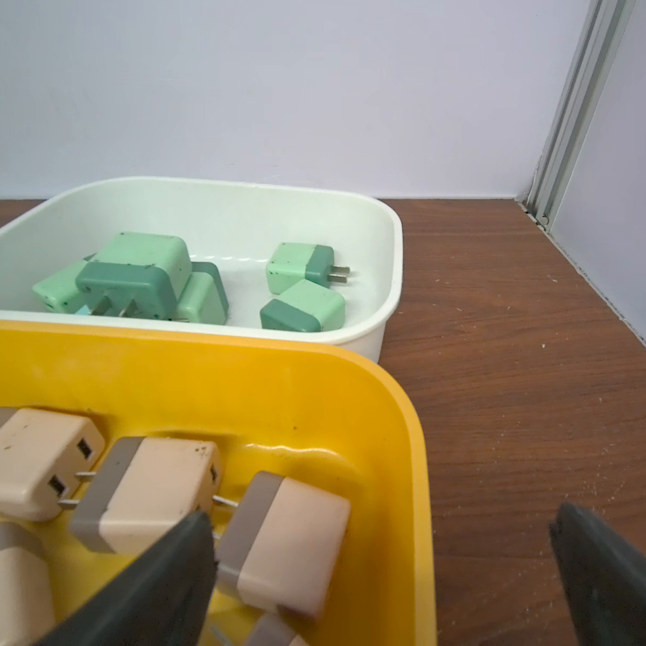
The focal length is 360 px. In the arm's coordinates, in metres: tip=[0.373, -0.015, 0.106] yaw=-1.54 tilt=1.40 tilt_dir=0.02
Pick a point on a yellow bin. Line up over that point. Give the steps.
Yellow bin: at (302, 411)
Spot straight below the gripper: (369, 634)
Gap right in the picture ~ -0.036 m
Gap up in the picture ~ 0.077 m
Picture right, in the arm's axes = (cos(yaw), sin(yaw)) = (cos(-1.54), sin(-1.54)) = (0.031, -1.000)
Picture up, in the arm's axes = (-sin(yaw), cos(yaw)) = (1.000, 0.031)
Move = gap right * picture right + gap up * picture up = -0.036 * (0.031, -1.000) + 0.077 * (1.000, 0.031) = (0.076, 0.038) m
Target = tip + move = (0.373, -0.015) + (0.076, 0.038) = (0.449, 0.023) m
Distance to move = sqrt(0.076**2 + 0.038**2) = 0.085 m
Lined up before moving (within 0.02 m)? 0.085 >= 0.02, so no
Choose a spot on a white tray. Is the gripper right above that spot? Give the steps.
White tray: at (231, 220)
Spot straight below the gripper: (369, 634)
Gap right in the picture ~ -0.121 m
Gap up in the picture ~ 0.244 m
Picture right, in the arm's axes = (cos(yaw), sin(yaw)) = (cos(-1.54), sin(-1.54)) = (0.031, -1.000)
Picture up, in the arm's axes = (-sin(yaw), cos(yaw)) = (1.000, 0.031)
Move = gap right * picture right + gap up * picture up = -0.121 * (0.031, -1.000) + 0.244 * (1.000, 0.031) = (0.240, 0.129) m
Target = tip + move = (0.373, -0.015) + (0.240, 0.129) = (0.613, 0.114) m
Distance to move = sqrt(0.240**2 + 0.129**2) = 0.272 m
Lined up (within 0.02 m)? 0.272 >= 0.02, so no
